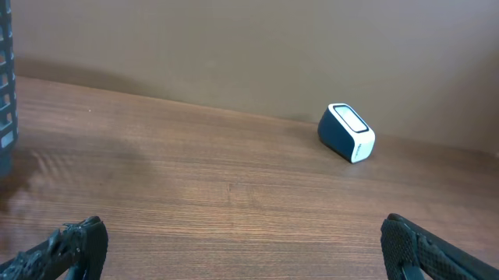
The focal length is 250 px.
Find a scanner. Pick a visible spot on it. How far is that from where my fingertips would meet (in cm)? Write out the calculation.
Where the fingertips would meet: pixel (247, 230), depth ≈ 9.5 cm
Scanner: pixel (348, 133), depth ≈ 52.7 cm
Forward = object depth − fingertip depth = 52.7 − 9.5 = 43.2 cm
Right of the fingertips ≈ 20.5 cm
Down from the fingertips ≈ -4.9 cm
Total distance = √(forward² + right² + down²) = √(43.2² + 20.5² + (-4.9)²) = 48.1 cm
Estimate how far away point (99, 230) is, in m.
0.082
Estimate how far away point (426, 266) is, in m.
0.068
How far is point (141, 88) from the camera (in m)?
0.577
